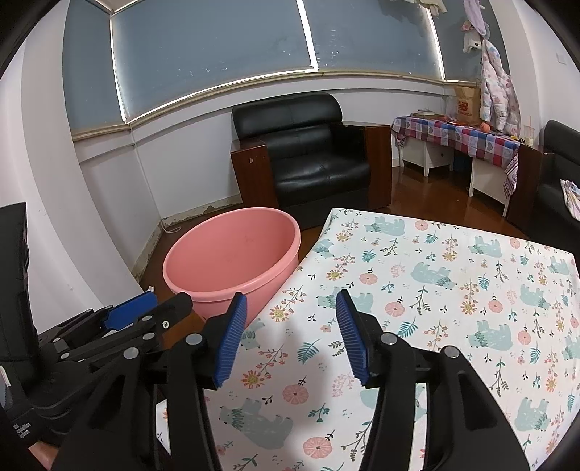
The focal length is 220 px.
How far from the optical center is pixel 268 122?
4.573ft

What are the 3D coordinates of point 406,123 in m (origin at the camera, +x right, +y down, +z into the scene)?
(1.061, -1.068, 1.653)

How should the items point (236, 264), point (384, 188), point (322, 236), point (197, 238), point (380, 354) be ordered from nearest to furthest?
point (380, 354) → point (322, 236) → point (197, 238) → point (236, 264) → point (384, 188)

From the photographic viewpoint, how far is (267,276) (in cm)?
25.4

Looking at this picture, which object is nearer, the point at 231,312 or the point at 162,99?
the point at 231,312

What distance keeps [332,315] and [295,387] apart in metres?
0.092

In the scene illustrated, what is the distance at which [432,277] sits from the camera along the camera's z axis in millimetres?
243

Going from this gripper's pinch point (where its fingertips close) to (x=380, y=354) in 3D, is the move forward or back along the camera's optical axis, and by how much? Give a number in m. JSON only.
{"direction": "back", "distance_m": 0.059}

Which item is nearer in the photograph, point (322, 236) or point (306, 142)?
point (322, 236)

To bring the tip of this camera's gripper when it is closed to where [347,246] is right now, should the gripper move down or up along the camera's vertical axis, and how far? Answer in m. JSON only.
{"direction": "up", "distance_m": 0.026}

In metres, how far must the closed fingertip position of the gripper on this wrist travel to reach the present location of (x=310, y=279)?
0.157

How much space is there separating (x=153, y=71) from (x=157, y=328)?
1920mm

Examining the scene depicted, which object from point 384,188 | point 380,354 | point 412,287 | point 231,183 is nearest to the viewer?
point 380,354

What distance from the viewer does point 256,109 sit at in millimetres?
1380

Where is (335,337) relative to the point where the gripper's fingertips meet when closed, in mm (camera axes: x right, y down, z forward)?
(44, 64, 82)

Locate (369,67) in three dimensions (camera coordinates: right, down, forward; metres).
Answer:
(0.696, -1.514, 1.448)

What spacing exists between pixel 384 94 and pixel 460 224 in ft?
4.448

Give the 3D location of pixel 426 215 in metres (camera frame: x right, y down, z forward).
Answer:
(0.852, -0.151, 1.219)

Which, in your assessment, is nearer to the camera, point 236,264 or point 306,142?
point 236,264

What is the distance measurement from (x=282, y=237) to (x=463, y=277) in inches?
11.60

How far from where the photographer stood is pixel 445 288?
223 millimetres

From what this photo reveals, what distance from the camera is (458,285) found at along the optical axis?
0.721ft

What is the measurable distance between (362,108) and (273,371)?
204.3 centimetres

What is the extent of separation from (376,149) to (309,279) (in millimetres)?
1089

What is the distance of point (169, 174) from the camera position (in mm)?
1588

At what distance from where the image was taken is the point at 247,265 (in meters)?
0.464

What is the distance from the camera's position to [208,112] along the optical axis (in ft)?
4.586
